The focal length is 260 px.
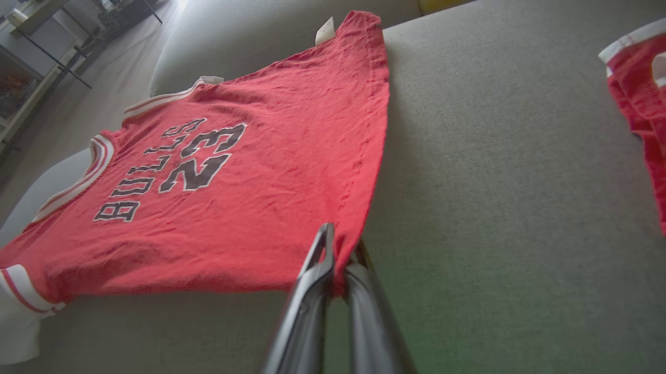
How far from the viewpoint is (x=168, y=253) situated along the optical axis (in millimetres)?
179

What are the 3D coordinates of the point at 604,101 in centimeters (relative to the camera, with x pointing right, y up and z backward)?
(18.6, 6.0, -17.1)

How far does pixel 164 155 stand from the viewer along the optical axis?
0.921 ft

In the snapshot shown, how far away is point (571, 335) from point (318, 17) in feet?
1.68

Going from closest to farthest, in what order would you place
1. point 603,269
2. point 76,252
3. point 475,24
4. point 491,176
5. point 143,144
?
point 603,269 < point 491,176 < point 76,252 < point 475,24 < point 143,144

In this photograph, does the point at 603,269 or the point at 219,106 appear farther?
the point at 219,106

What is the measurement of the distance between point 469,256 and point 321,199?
0.315ft

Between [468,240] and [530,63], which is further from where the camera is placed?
[530,63]

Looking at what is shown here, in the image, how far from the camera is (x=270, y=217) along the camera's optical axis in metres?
0.18

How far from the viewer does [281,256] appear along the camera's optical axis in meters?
0.15

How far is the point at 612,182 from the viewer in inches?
5.76

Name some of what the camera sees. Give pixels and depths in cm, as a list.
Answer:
- jersey (208, 197): 21.0 cm

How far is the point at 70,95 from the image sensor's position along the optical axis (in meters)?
1.80

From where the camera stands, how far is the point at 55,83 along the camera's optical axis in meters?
2.03

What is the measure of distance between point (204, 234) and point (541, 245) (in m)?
0.21

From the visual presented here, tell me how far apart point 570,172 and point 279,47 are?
0.46 meters

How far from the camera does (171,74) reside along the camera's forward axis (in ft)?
1.68

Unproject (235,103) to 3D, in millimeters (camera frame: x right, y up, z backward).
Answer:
(-114, 97, -300)
